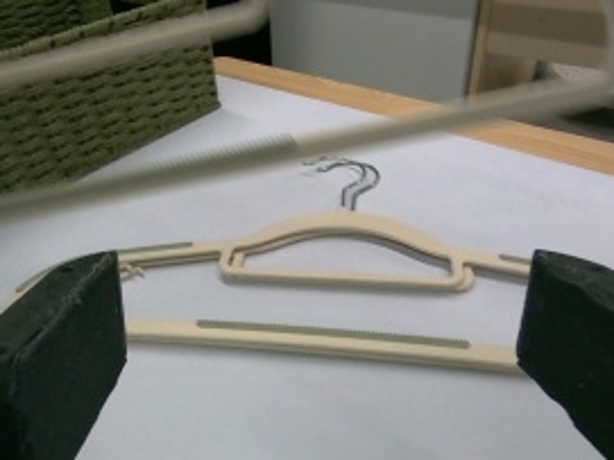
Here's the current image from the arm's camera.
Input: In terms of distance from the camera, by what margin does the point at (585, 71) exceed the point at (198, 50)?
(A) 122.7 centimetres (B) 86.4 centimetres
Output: (A)
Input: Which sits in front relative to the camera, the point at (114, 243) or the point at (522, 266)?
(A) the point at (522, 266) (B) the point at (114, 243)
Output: (A)
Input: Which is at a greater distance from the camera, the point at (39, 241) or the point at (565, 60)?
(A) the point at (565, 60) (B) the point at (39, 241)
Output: (A)
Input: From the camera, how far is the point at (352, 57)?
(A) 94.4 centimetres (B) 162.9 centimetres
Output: (B)
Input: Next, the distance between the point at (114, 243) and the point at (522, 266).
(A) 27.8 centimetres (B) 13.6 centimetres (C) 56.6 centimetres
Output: (A)
